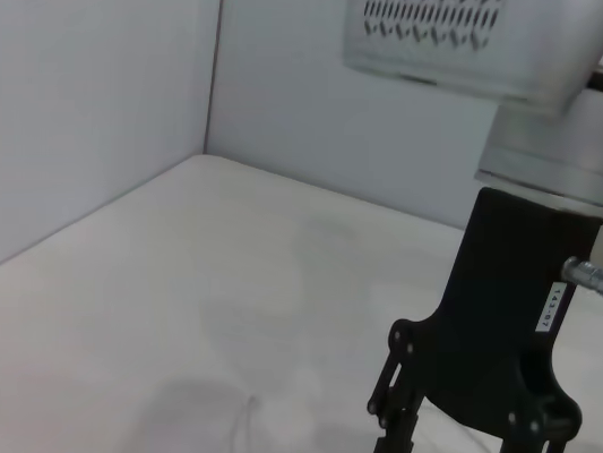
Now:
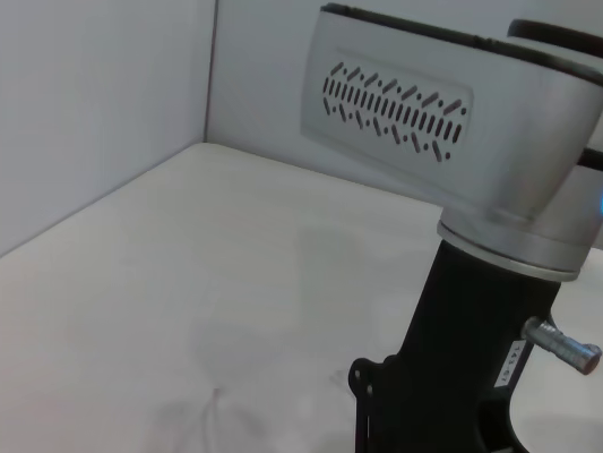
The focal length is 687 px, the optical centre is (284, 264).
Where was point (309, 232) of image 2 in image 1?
[306, 245]
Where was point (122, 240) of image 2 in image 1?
[120, 250]
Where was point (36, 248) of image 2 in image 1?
[34, 257]
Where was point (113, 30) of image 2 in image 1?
[115, 42]
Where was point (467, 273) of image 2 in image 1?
moved
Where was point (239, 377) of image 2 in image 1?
[233, 389]
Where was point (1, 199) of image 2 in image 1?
[0, 208]
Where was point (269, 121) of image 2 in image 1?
[269, 134]
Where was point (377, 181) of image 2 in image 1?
[375, 195]
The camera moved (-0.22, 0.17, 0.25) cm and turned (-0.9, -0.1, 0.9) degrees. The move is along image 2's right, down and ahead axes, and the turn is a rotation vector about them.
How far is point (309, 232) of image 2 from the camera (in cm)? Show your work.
Same point in image 1: (306, 245)
Lens distortion: small
With the camera's turn undone = (306, 245) rotated by (0.9, 0.1, -0.9) degrees = (307, 234)
Disparity in x = 307 - 309 = -2 px, too small to triangulate
Depth by eye: about 66.5 cm
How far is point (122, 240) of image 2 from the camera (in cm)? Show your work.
Same point in image 1: (120, 250)
Lens distortion: small
With the camera's turn undone = (120, 250) rotated by (0.9, 0.1, -0.9) degrees = (121, 242)
Disparity in y = 242 - 240 = 2 px, too small to triangulate
Depth by eye: about 59.4 cm
